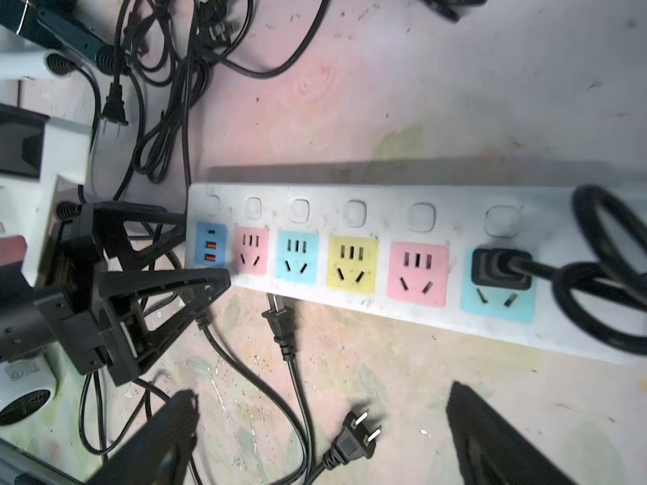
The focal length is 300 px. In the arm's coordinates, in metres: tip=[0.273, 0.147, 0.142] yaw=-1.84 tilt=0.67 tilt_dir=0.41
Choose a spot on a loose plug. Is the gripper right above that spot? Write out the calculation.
Loose plug: pixel (354, 436)
Where the gripper would land: (397, 315)
Error right in the picture ≈ -0.028 m
Error up in the picture ≈ -0.079 m
Picture right, in the arm's axes = (cos(yaw), sin(yaw)) = (cos(-1.84), sin(-1.84)) = (-0.266, -0.964)
Picture up, in the arm's axes = (-sin(yaw), cos(yaw)) = (0.964, -0.266)
Move = error right * picture right + error up * picture up = -0.028 * (-0.266, -0.964) + (-0.079) * (0.964, -0.266) = (-0.069, 0.048) m
New position = tip + move = (0.273, 0.147) + (-0.069, 0.048) = (0.204, 0.195) m
Length of the move = sqrt((-0.069)^2 + 0.048^2) = 0.084 m
Lined up (within 0.02 m)? 0.084 >= 0.02, so no
